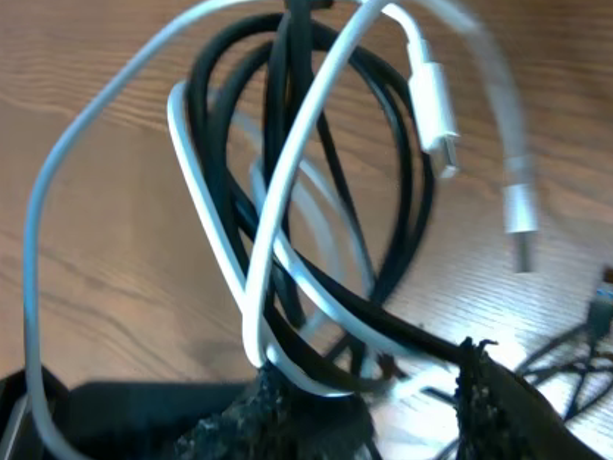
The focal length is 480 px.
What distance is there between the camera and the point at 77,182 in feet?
2.035

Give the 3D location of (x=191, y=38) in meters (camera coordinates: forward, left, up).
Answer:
(0.472, 0.109, 0.184)

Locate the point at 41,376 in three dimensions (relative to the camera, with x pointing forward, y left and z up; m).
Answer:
(0.155, 0.080, -0.045)

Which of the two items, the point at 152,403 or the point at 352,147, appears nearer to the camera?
the point at 152,403

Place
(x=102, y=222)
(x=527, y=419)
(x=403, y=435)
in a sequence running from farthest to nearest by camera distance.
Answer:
(x=102, y=222)
(x=403, y=435)
(x=527, y=419)

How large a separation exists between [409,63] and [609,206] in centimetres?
16.6

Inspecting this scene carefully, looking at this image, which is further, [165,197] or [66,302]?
[66,302]

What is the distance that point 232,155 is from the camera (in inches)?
17.87

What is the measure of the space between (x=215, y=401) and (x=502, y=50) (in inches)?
10.94

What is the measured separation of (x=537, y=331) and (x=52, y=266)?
0.621m

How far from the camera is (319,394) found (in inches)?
4.96

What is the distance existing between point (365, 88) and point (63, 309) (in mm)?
527

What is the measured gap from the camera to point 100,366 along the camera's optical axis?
0.633 metres

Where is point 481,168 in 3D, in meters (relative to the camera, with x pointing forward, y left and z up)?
(0.314, -0.120, 0.042)

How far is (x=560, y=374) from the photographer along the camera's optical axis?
0.296m

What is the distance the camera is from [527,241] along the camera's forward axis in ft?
0.987

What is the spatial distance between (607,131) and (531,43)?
73 millimetres

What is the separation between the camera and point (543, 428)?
61 millimetres

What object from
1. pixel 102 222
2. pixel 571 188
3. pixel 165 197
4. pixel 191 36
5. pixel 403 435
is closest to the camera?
pixel 571 188

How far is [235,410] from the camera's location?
0.250ft

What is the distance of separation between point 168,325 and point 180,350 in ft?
0.099

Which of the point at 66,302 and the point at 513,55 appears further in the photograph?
the point at 66,302

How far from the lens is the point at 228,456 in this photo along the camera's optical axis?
6.3cm
